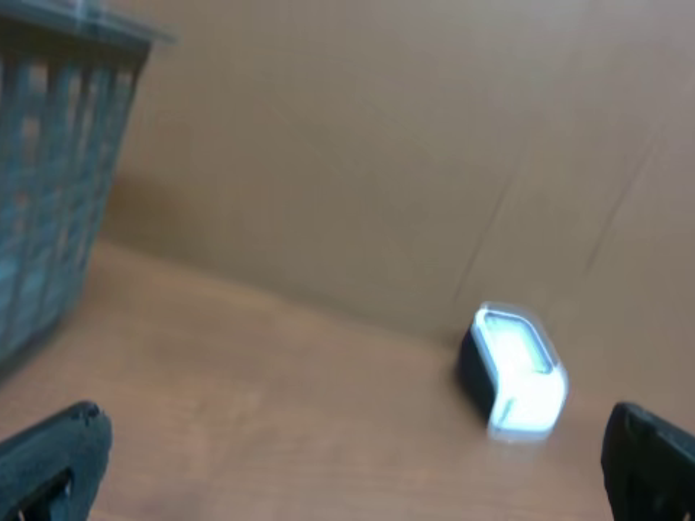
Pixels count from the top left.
Which sits in front relative to the camera, the spot at pixel (x=681, y=465) or the spot at pixel (x=138, y=491)? Answer in a sentence. The spot at pixel (x=681, y=465) is the nearer one.
Is the spot at pixel (x=597, y=304) less than 0.3 m out from the lens? True or false? false
How far is the spot at pixel (x=524, y=223) from me, looking through this camera, in metres? Tell me briefly. Maybe 0.608 m.
